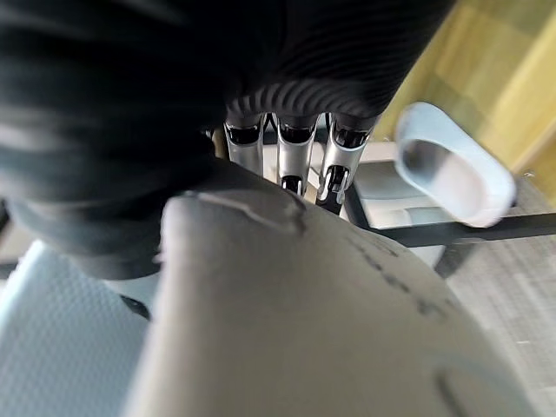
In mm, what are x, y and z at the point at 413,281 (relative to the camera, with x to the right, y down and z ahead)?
(43, 19, 80)

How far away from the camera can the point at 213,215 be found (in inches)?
2.51

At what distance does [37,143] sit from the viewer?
0.133 feet

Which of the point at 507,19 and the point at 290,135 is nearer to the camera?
the point at 290,135

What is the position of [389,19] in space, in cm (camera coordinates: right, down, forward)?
(2.2, -3.8, 4.9)

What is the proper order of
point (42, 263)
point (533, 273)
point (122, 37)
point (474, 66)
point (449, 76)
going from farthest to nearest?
1. point (533, 273)
2. point (449, 76)
3. point (474, 66)
4. point (42, 263)
5. point (122, 37)

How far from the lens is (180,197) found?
0.205 ft

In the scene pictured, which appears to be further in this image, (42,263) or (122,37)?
(42,263)

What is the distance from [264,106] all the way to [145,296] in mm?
55

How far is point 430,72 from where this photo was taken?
15.96 inches

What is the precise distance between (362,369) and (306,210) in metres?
0.042

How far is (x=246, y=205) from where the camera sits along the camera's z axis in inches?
2.67

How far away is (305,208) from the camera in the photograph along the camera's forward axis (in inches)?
3.07

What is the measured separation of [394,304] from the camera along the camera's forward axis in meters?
0.067

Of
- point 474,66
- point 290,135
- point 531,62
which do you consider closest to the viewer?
point 290,135

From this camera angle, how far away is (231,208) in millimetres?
66

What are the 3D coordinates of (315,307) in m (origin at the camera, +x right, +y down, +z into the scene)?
(0.010, 0.020, 0.058)

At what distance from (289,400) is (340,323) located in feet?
0.063

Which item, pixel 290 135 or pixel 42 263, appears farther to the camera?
pixel 290 135

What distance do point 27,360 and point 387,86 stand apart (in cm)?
10.2

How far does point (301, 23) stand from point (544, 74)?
1.162 feet

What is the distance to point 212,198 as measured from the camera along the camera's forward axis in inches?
2.56

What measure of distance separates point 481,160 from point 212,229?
38.0cm
